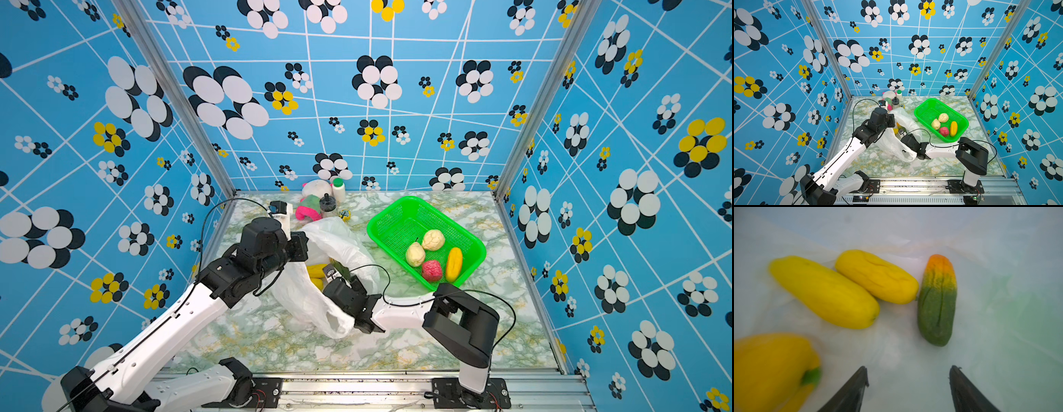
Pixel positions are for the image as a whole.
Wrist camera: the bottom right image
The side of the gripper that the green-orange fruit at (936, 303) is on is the right.
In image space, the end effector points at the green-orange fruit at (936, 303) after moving up.
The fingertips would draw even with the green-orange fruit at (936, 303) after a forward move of 80 mm.
